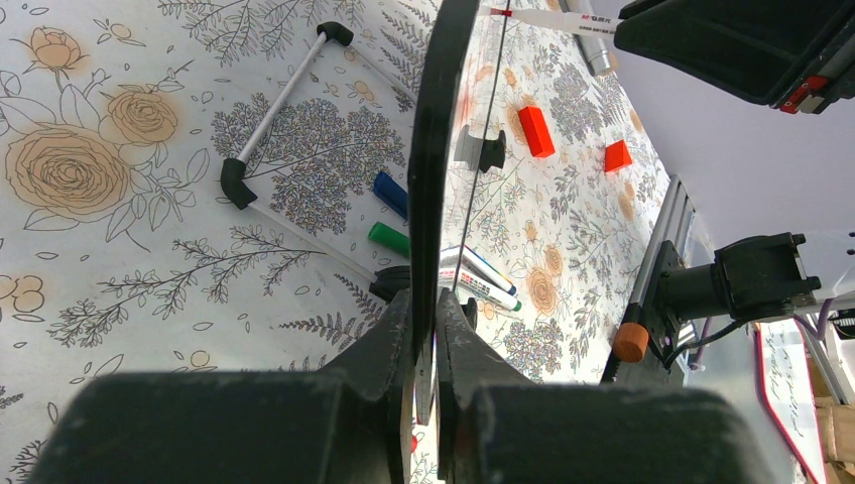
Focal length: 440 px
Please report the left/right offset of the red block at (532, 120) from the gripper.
10.5 cm to the right
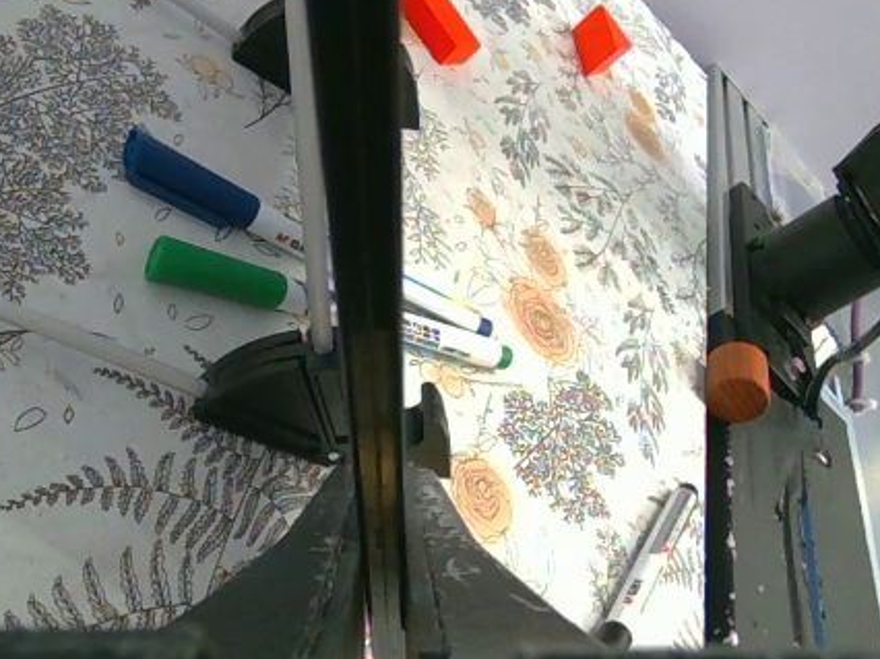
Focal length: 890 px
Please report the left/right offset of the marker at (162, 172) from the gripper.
6.4 cm to the left
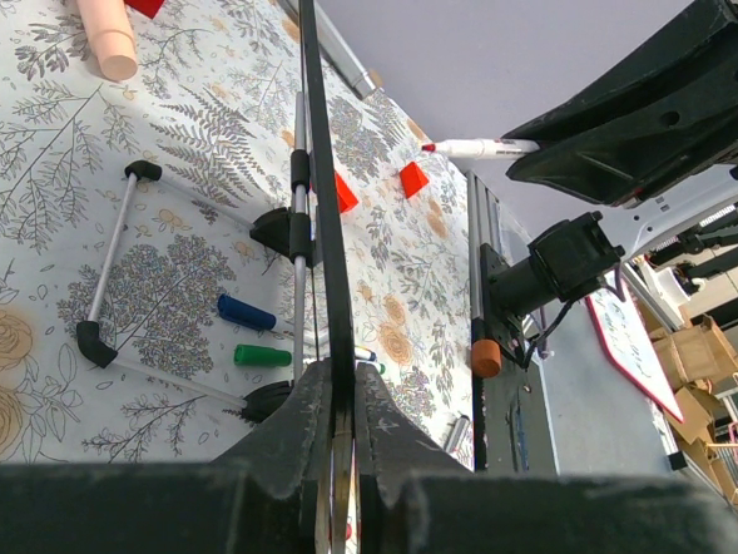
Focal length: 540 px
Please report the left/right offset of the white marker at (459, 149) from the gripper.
5.3 cm to the right
